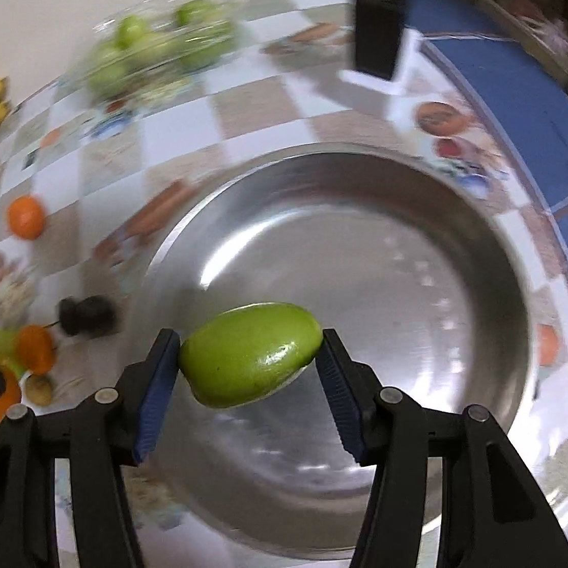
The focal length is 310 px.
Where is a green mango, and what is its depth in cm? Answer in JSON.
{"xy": [251, 355], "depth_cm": 10.1}
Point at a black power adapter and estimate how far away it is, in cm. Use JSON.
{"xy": [378, 33], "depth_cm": 15.4}
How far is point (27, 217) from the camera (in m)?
0.22
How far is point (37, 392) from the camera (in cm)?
17.6
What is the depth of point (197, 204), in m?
0.18
